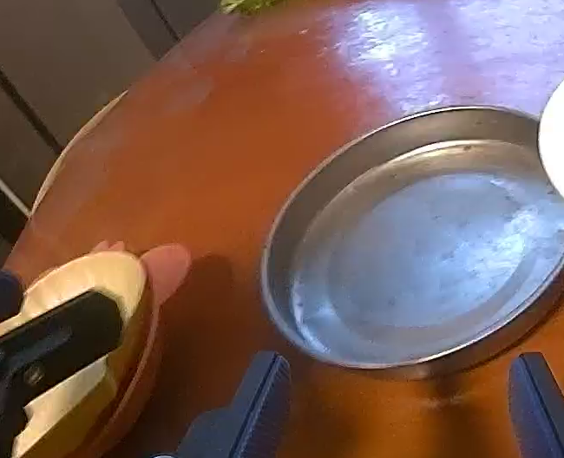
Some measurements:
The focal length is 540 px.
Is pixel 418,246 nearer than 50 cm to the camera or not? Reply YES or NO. YES
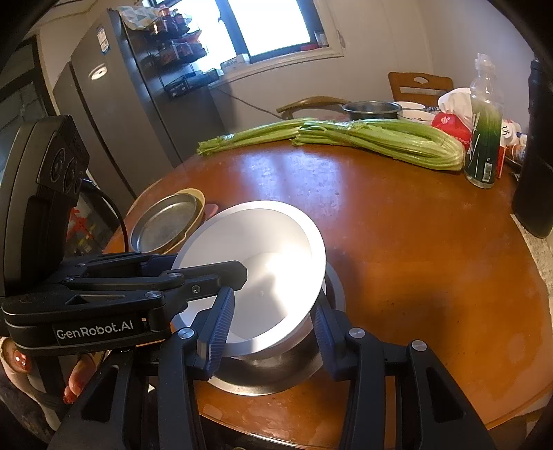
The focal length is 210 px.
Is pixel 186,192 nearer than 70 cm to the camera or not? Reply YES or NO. YES
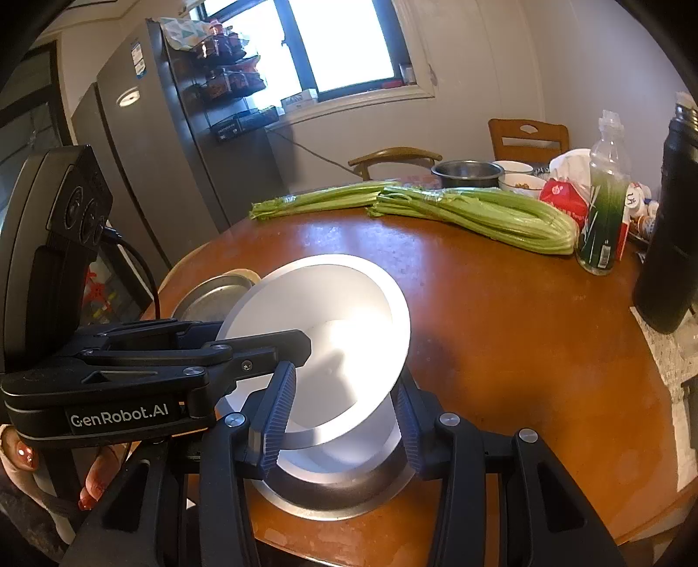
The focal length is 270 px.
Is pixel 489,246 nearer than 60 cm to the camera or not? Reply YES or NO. YES
